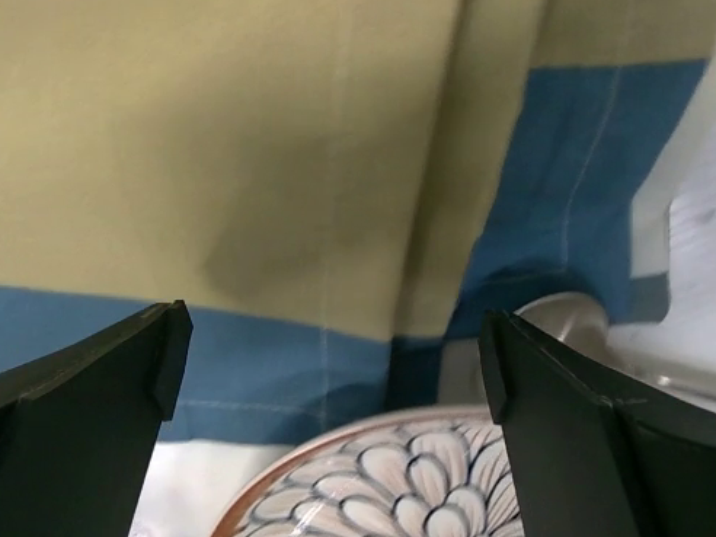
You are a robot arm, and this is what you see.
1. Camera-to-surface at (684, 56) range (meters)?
around 0.127 metres
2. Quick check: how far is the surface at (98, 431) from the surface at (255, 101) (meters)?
around 0.074 metres
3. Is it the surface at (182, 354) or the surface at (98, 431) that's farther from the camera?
the surface at (182, 354)
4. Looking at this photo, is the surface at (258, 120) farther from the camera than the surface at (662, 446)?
yes
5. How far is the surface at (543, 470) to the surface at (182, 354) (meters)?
around 0.102 metres
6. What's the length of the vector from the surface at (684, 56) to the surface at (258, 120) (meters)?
around 0.097 metres
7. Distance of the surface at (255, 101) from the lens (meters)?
around 0.124 metres
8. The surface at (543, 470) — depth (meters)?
around 0.108 metres
